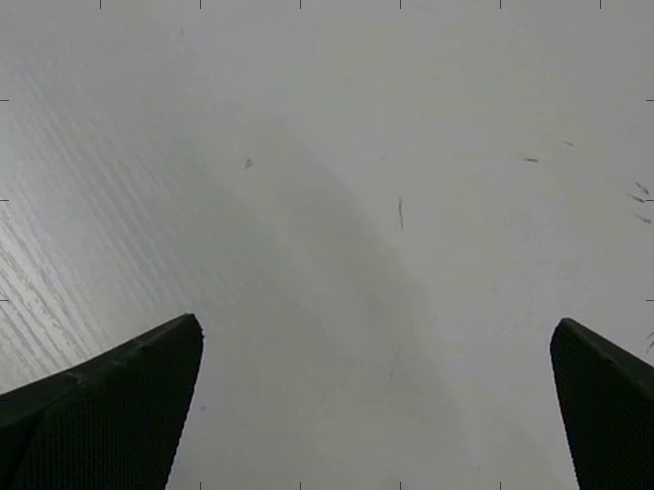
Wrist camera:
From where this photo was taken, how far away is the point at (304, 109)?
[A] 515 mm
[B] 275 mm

[B]

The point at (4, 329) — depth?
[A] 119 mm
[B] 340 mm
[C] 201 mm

[C]

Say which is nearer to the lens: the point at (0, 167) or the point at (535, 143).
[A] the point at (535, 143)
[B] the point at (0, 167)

[B]

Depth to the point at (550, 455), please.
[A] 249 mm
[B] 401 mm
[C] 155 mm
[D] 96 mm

[A]

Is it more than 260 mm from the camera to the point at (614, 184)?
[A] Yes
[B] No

[A]

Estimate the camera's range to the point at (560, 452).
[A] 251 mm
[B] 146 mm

[A]

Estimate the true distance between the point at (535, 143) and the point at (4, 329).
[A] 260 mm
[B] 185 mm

[A]

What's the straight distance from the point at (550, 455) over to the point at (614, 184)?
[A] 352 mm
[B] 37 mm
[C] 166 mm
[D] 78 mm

[C]

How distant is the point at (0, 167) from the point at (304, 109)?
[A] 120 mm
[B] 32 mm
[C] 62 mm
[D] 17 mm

[A]

